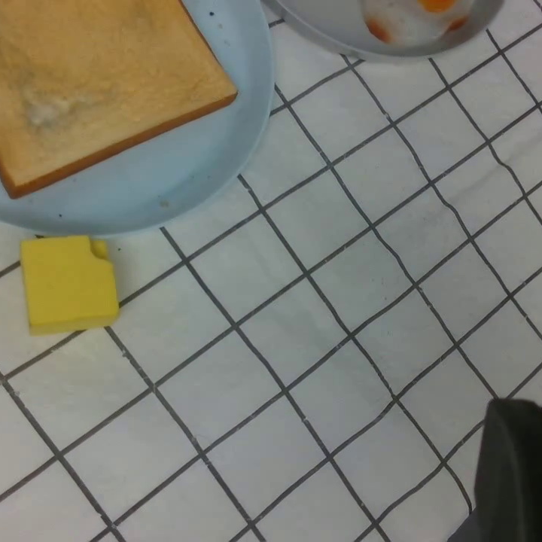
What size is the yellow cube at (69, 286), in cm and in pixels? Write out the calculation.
Actual size ≈ 3.9 cm
Edges: (64, 237), (75, 330)
Size in the image = √((75 - 64)² + (330 - 237)²) = 94 px
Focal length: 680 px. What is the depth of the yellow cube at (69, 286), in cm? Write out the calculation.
Depth = focal length · actual size / size in the image = 680 · 3.9 / 94 = 28.2 cm
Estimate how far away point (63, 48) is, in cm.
32.1
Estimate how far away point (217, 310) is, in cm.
33.8
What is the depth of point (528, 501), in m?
0.089
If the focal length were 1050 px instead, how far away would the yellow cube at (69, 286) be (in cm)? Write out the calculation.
Depth = focal length · actual size / size in the image = 1050 · 3.9 / 94 = 43.6 cm
